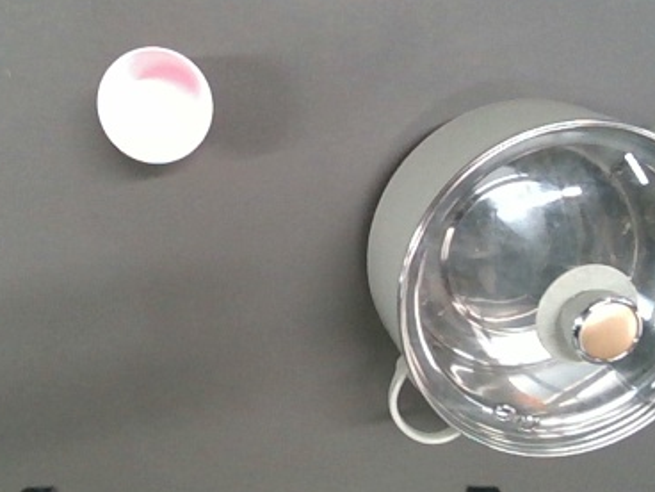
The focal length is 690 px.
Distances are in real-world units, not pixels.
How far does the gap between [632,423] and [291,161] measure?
0.328 metres

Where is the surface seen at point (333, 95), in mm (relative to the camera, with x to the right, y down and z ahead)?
(4, -120, 556)

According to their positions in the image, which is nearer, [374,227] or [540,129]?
[540,129]

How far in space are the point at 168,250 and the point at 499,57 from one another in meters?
0.312

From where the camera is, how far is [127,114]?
1.705ft

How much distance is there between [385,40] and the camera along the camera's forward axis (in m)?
0.549

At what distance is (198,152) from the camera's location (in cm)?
55.5

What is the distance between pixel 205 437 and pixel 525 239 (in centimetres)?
33.2

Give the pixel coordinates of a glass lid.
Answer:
[565,312]

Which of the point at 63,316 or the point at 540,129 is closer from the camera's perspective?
the point at 540,129

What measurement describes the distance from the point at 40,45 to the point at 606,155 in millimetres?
429

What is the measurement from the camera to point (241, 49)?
53.8 cm

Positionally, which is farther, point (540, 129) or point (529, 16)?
point (529, 16)

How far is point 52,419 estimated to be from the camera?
0.601 metres

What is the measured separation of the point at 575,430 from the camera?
508mm

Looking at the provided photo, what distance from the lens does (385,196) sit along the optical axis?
55.2 cm

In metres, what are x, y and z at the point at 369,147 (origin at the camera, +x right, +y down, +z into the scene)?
(0.034, -0.081, 0.571)

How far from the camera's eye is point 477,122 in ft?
1.681
